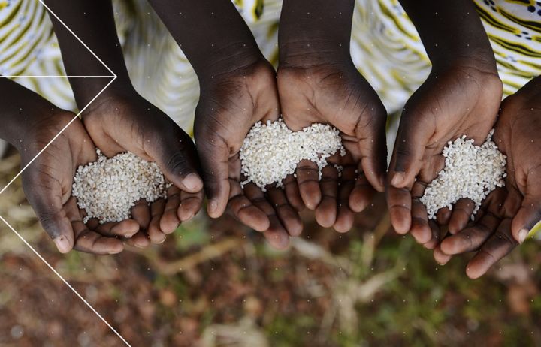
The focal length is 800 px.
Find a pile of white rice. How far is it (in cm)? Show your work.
Pixel: (285, 150)
Edge pixels: (240, 161), (341, 138)
Apparent size = √((341 - 240)² + (161 - 138)²) = 104 px
Real size ≈ 8.2 cm
Distance = focal length × real size / apparent size = 800 × 8.2 / 104 = 63.1 cm
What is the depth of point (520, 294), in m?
0.782
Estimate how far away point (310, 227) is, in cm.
78.6
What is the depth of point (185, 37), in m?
0.619
